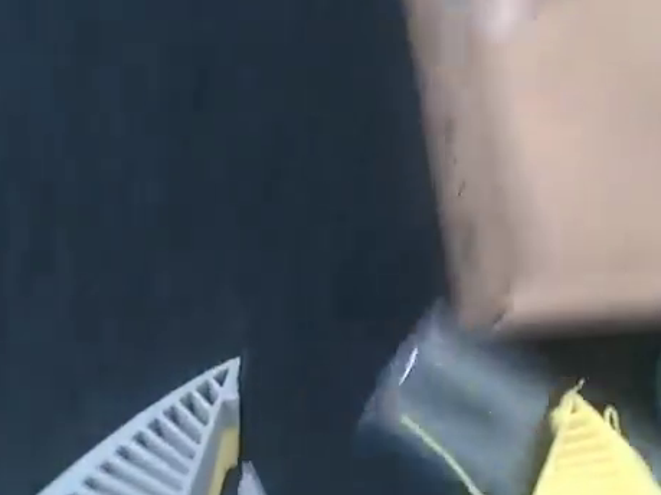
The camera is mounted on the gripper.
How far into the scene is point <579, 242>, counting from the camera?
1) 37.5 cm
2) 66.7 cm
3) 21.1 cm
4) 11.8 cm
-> 3
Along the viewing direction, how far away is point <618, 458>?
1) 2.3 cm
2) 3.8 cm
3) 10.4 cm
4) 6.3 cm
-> 3
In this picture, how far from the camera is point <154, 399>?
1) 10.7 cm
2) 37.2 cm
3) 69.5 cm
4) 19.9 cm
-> 4
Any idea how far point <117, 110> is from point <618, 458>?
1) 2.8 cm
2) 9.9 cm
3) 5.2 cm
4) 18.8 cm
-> 4
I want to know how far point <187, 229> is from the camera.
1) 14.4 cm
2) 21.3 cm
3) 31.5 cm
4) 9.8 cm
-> 2
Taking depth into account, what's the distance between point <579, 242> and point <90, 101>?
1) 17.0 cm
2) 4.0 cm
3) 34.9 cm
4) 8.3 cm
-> 1
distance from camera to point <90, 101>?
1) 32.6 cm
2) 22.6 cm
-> 2
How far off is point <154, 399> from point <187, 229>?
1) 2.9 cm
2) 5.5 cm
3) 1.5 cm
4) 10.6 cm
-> 2
